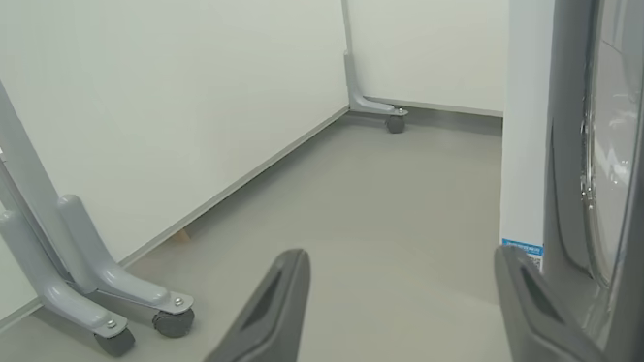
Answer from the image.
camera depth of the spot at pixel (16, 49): 0.778 metres
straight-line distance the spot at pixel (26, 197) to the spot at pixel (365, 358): 0.588 metres
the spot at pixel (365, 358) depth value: 0.650 metres
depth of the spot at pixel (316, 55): 1.249 metres
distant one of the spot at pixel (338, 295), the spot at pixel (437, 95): the spot at pixel (437, 95)
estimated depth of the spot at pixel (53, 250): 0.858 metres
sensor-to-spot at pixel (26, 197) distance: 0.814 metres
